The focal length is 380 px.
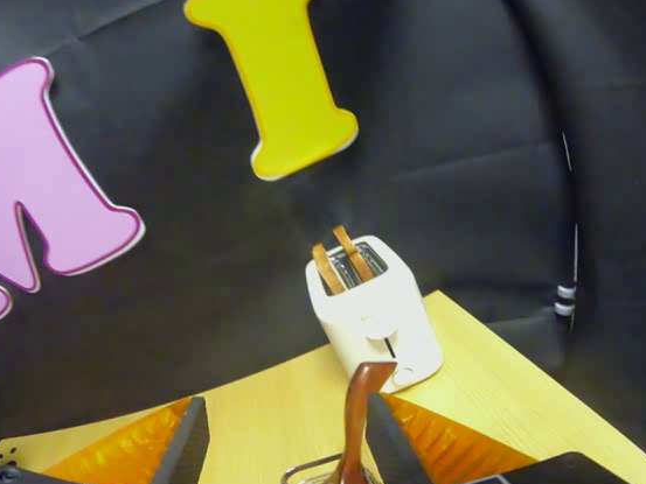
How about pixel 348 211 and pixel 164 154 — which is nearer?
pixel 164 154

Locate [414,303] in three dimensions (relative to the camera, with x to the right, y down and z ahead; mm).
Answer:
(107, 80, 419)

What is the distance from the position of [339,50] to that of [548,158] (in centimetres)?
38.3

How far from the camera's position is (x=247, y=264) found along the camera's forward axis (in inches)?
20.89

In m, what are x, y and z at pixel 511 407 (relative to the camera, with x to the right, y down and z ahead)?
(0.225, 0.212, 0.355)

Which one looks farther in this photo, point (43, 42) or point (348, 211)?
point (348, 211)

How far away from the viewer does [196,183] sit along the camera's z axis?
44.3cm

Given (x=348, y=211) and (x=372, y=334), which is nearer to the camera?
(x=372, y=334)

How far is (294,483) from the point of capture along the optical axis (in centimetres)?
34.9

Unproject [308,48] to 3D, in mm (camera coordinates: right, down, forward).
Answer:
(-9, -281, 422)

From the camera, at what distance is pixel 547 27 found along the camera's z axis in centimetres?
39.3

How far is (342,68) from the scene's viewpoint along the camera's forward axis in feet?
1.496

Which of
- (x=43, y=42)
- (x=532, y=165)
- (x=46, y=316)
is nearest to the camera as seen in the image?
(x=43, y=42)

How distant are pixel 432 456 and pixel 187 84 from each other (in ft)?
1.472

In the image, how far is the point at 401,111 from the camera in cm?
50.8

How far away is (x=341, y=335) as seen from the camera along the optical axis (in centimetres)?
41.8

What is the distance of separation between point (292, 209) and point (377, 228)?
0.152m

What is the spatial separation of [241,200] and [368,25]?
33.3 centimetres

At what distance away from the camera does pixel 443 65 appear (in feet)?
1.568

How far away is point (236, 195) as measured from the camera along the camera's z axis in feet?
1.557

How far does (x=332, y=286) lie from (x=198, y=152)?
0.251 metres

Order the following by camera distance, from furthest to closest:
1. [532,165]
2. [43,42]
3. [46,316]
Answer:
[532,165] > [46,316] > [43,42]

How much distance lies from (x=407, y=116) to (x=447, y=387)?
426 millimetres
